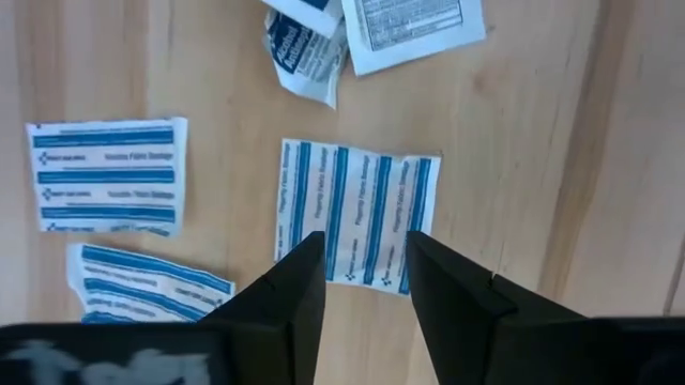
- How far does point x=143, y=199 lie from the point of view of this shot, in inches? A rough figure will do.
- 7 inches
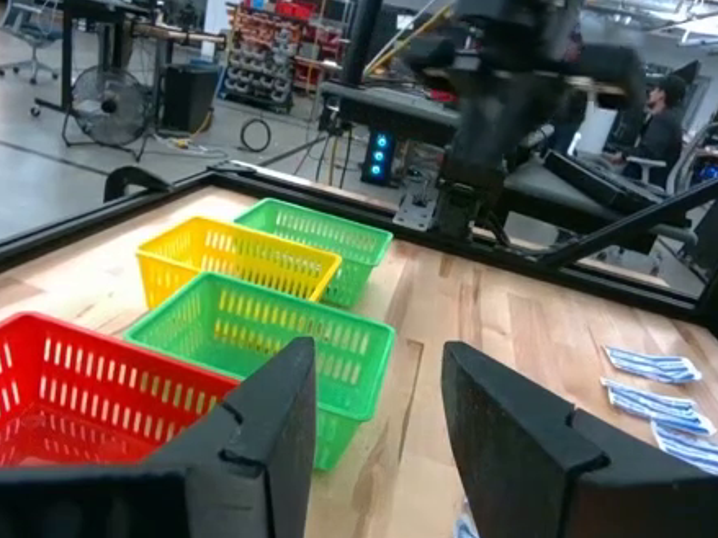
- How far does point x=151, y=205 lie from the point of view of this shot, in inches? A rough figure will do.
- 26 inches
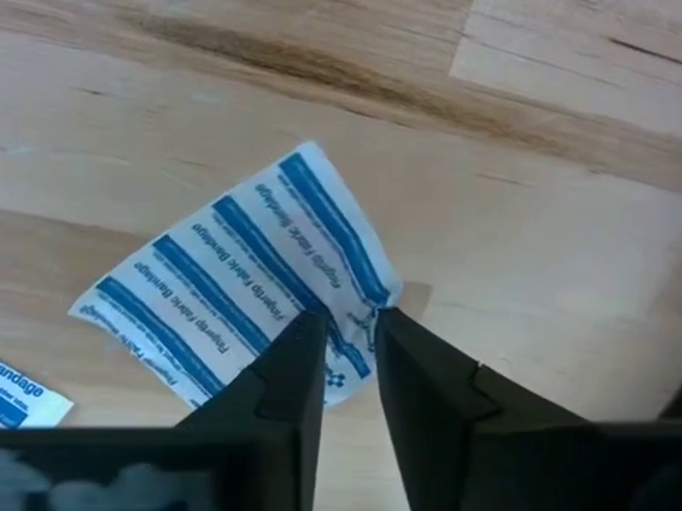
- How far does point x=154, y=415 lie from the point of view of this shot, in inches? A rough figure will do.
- 4 inches
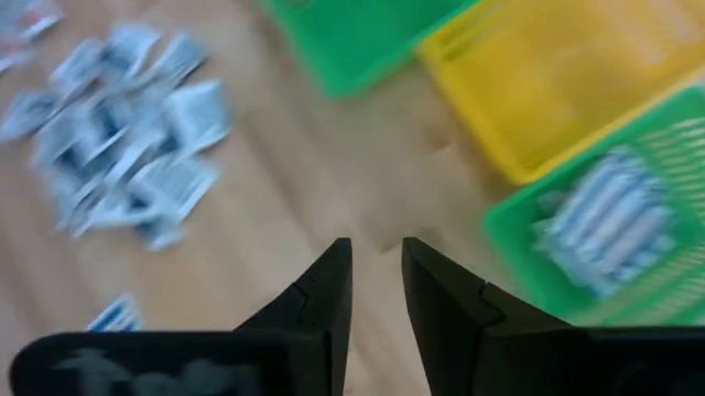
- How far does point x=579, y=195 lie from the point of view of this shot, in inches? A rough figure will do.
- 10 inches
